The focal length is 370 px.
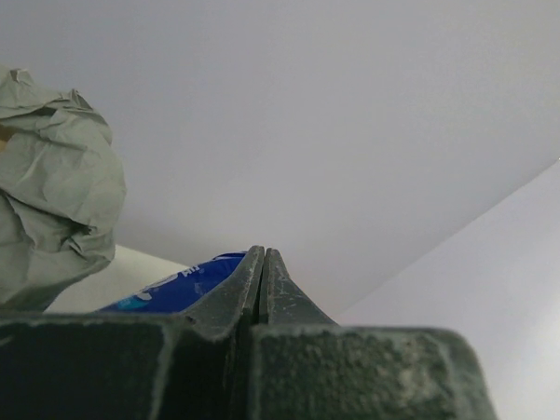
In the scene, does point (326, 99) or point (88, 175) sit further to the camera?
point (326, 99)

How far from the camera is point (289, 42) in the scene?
274 millimetres

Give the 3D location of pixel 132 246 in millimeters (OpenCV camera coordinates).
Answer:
(-146, 36, 361)

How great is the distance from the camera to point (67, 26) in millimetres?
208

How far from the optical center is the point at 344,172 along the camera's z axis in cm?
43.0

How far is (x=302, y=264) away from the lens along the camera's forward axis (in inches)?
22.10

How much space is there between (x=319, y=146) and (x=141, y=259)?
20.3 centimetres

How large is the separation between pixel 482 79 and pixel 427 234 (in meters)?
0.340

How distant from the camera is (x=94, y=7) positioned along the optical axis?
0.681ft

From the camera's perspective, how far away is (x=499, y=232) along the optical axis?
710 millimetres

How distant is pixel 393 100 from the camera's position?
0.370 metres

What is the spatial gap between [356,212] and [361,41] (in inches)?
10.32

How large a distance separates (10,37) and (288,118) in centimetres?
20.3

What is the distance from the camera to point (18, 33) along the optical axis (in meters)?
0.200

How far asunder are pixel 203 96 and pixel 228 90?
0.79 inches

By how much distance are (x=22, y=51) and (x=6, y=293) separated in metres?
0.189

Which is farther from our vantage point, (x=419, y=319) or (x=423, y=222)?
(x=419, y=319)

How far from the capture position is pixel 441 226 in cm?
68.0

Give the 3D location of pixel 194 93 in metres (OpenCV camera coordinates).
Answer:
(-0.064, -0.087, 0.273)

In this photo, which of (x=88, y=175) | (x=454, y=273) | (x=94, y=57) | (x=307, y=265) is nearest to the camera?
(x=88, y=175)

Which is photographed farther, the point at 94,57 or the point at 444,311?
the point at 444,311

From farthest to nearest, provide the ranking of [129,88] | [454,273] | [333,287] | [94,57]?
1. [454,273]
2. [333,287]
3. [129,88]
4. [94,57]

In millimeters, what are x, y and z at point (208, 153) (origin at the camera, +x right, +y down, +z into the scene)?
(-62, -49, 319)
